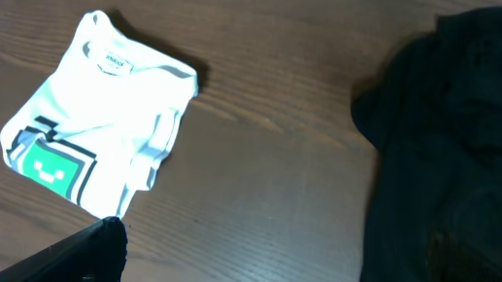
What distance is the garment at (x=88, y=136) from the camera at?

~0.367 m

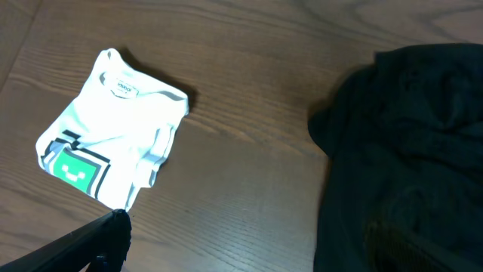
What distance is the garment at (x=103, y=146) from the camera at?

~0.367 m

